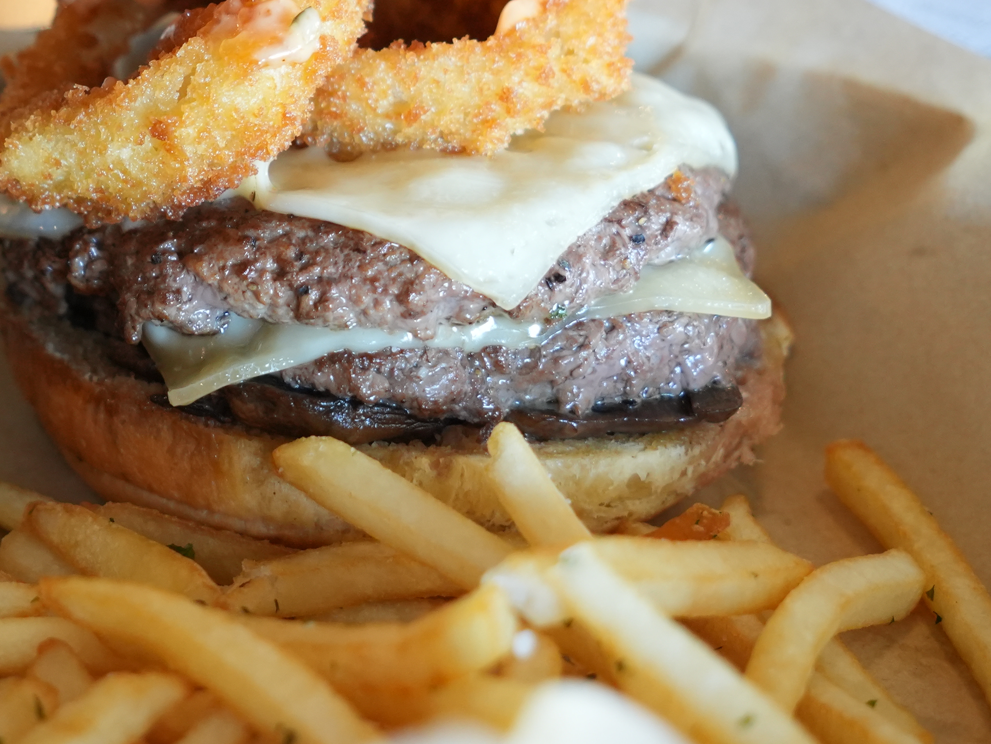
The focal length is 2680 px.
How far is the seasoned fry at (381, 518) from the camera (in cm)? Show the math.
Endpoints: (285, 443), (488, 569)
True size ~ 3.2 cm
Size in the image = sqrt((488 - 285)**2 + (569 - 443)**2) = 239 px
Depth = focal length * true size / size in the image = 2680 * 3.2 / 239 = 35.9 cm
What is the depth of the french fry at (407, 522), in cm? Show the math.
Endpoints: (283, 444), (486, 570)
True size ~ 3.2 cm
Size in the image = sqrt((486 - 283)**2 + (570 - 444)**2) = 239 px
Depth = focal length * true size / size in the image = 2680 * 3.2 / 239 = 35.9 cm
